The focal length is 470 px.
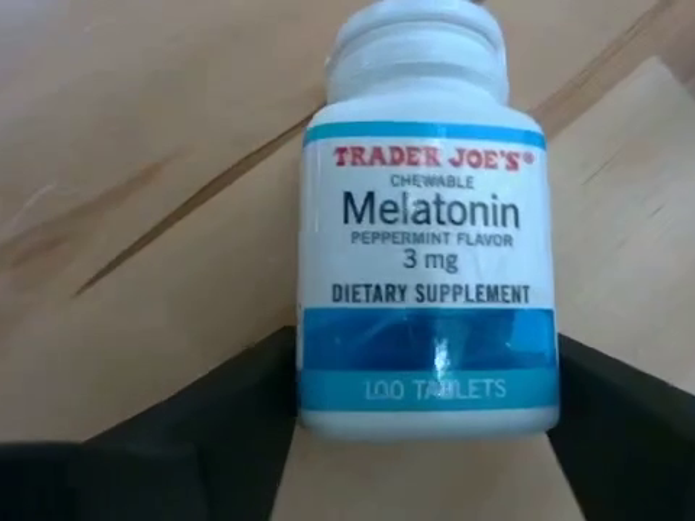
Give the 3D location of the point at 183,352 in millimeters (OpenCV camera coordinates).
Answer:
(-37, 21, 108)

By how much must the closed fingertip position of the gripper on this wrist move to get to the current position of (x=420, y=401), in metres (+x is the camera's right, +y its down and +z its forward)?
(-0.005, 0.002, -0.035)

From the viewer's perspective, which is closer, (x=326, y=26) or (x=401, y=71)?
(x=401, y=71)

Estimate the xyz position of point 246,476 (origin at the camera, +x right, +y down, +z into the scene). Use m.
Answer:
(-0.016, 0.034, 0.074)

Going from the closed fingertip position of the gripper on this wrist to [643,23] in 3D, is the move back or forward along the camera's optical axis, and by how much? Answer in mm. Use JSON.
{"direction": "forward", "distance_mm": 27}

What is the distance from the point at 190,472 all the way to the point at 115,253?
6.9cm

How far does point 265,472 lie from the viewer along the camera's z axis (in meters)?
0.083

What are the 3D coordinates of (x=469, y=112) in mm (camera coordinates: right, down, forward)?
(21, -26, 80)

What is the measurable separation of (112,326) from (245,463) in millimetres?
53

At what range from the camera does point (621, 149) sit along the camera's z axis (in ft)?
0.420

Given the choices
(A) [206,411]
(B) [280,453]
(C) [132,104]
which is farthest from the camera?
(C) [132,104]

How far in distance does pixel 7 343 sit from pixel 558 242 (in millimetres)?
133

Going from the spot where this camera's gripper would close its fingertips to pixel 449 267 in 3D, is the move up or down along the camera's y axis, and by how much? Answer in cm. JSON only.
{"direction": "up", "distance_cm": 1.9}

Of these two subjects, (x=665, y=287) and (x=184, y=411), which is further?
(x=665, y=287)

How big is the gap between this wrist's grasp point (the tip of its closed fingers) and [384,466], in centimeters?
2.9

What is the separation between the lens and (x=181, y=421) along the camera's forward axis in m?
0.064

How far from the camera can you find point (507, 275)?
0.254 feet

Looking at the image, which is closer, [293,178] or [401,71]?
[401,71]

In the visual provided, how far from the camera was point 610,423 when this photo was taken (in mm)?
73

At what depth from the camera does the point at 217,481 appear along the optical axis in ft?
0.210

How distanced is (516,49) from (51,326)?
5.38 inches

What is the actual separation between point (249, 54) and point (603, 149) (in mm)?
99

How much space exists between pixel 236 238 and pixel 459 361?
0.063 m

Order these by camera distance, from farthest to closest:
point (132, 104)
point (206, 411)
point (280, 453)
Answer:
1. point (132, 104)
2. point (280, 453)
3. point (206, 411)

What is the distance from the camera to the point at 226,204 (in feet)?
0.376

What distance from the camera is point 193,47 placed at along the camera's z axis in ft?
0.393

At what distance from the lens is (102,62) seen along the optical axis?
117mm
